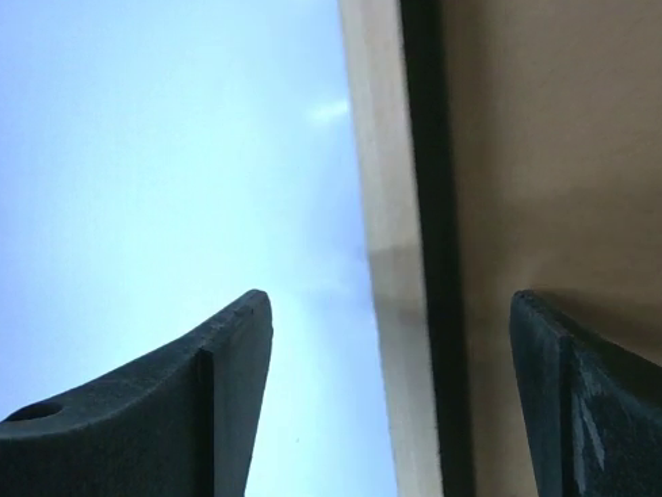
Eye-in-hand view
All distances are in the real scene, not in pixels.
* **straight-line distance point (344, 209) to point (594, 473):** 0.10 metres
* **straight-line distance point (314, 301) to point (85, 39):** 0.12 metres
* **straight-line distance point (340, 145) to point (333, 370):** 0.07 metres
